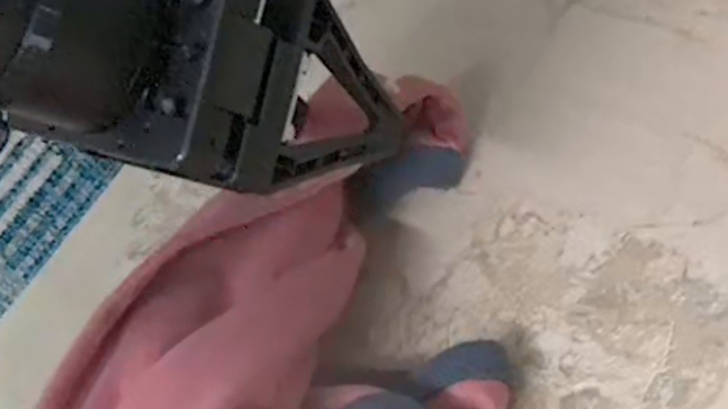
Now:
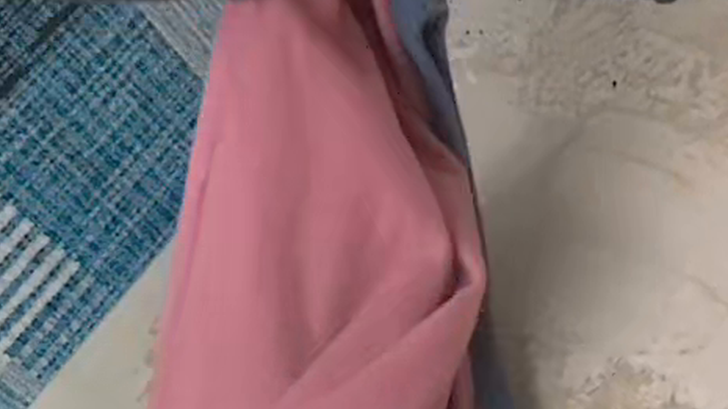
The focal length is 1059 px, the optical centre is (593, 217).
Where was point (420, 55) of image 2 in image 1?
moved
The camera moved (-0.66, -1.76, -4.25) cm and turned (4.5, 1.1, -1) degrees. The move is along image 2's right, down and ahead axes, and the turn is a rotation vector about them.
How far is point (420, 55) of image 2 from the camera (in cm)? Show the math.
Match in image 1: it moved, so can't triangulate
Depth by eye ≈ 37.1 cm
